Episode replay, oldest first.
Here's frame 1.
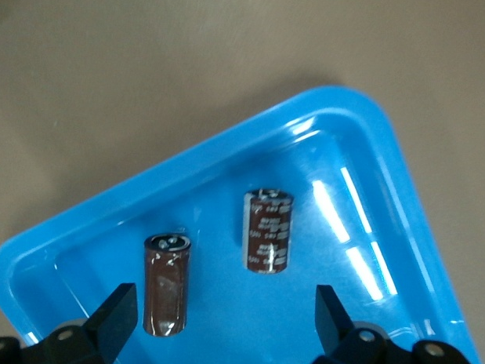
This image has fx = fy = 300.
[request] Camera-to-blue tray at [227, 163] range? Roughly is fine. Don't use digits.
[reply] Seven inches.
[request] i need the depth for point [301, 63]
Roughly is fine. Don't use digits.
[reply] Seven inches.
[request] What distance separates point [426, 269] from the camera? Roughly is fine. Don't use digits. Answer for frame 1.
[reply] Seven inches.
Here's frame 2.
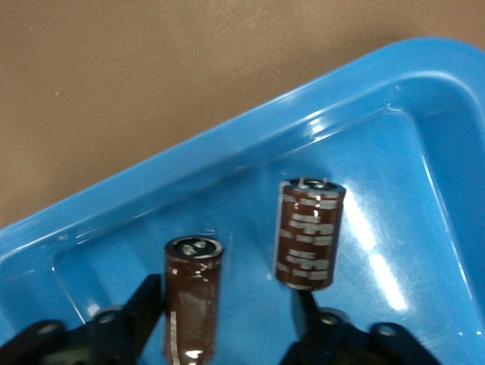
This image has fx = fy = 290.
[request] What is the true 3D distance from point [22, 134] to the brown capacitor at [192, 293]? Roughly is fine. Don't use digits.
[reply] Five inches.
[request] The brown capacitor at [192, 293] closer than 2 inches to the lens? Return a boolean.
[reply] False
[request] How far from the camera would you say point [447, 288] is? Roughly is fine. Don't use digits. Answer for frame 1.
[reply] Seven inches.
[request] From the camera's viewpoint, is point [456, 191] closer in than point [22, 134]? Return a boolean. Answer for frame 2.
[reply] True
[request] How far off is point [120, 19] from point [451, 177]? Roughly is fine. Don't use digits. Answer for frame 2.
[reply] Seven inches.
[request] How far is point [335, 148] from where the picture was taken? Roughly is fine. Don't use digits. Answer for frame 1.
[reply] Eight inches.
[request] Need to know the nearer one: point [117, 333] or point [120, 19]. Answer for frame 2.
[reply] Point [117, 333].
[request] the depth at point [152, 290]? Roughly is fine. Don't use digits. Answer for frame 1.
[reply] Seven inches.
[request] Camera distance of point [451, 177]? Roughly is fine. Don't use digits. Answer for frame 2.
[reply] Five inches.
